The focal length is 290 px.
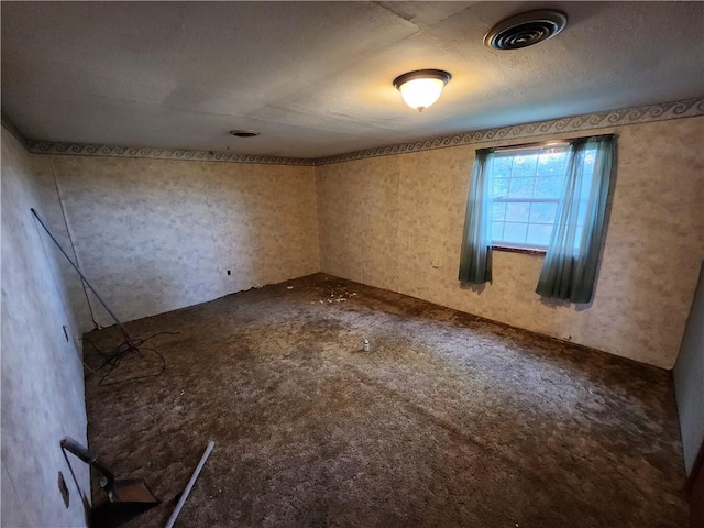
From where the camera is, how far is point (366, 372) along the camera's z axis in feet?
8.23

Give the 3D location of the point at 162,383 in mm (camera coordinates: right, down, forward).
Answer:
(-1581, 994, 2424)

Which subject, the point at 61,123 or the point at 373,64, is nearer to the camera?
the point at 373,64

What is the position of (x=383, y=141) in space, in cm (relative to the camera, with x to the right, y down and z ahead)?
(39, -152, 360)

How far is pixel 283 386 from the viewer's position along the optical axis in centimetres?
234

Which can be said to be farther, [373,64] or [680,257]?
[680,257]

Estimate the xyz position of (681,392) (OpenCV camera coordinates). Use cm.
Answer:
(229, 89, 202)

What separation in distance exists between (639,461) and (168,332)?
161 inches

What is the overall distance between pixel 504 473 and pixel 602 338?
1893mm

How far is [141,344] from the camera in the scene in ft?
10.0

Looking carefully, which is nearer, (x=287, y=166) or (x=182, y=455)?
(x=182, y=455)

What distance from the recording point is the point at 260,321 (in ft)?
11.6

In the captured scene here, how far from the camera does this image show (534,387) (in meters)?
2.27

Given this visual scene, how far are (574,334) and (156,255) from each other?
4852 mm

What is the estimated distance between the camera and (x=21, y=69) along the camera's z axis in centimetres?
130

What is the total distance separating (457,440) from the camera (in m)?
1.81

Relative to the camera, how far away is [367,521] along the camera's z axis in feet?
4.53

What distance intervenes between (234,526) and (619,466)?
2062mm

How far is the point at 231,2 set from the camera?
2.97 ft

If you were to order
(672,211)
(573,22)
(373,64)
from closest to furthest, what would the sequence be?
(573,22)
(373,64)
(672,211)

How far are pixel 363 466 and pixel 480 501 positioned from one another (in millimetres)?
612

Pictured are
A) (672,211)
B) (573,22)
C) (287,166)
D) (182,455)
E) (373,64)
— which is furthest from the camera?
(287,166)

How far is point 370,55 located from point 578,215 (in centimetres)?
240
